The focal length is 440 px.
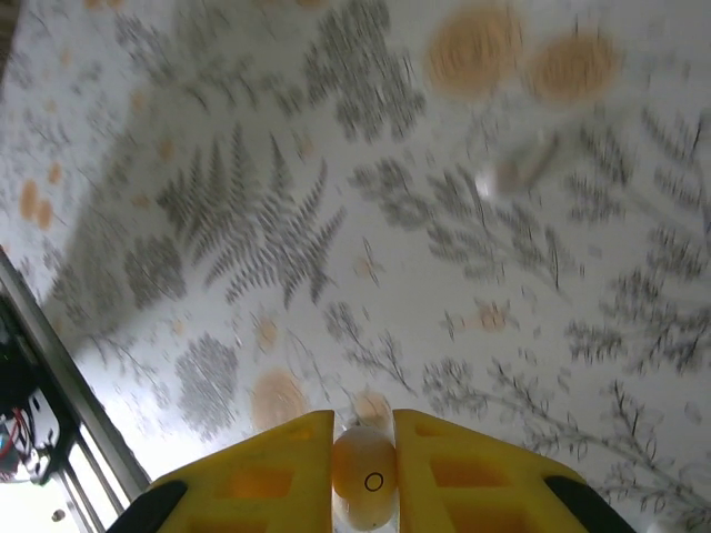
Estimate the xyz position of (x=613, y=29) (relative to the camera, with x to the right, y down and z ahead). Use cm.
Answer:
(9.1, -8.4, 15.3)

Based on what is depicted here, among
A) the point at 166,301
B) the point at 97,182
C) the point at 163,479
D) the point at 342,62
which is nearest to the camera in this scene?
the point at 163,479

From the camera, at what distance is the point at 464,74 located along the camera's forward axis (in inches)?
7.17

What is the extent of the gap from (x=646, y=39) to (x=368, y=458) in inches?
6.42

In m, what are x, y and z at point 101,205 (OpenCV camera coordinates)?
(-0.202, -0.047, 0.339)

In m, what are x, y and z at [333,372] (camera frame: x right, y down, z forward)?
(-0.012, 0.051, 0.210)

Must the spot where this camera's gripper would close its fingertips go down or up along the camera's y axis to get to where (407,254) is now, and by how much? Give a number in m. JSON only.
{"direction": "up", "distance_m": 0.041}

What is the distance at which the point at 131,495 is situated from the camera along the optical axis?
0.296 m

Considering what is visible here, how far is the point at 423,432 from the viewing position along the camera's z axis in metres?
0.080

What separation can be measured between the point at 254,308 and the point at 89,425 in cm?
20.2

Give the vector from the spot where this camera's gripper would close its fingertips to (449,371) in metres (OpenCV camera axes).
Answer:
(0.036, 0.008, 0.085)

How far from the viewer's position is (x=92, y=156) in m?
0.351

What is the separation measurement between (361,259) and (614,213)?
4.12 inches

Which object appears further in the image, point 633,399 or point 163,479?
point 633,399

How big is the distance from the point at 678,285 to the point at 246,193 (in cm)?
20.7

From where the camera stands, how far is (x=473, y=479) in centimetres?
7.3

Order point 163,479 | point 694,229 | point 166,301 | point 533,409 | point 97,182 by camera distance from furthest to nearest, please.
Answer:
1. point 97,182
2. point 166,301
3. point 533,409
4. point 694,229
5. point 163,479

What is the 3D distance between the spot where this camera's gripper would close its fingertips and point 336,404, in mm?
119

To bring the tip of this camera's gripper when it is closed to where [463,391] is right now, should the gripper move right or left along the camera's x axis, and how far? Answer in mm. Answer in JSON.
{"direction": "right", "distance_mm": 41}

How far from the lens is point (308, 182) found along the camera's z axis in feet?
0.738

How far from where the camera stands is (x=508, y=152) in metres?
0.170

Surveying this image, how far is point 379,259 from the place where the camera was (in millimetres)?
200

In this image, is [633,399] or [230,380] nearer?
[633,399]

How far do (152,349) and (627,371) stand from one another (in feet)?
0.893

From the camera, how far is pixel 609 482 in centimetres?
14.5

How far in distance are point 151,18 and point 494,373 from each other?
0.337 metres

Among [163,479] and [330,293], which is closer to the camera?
[163,479]
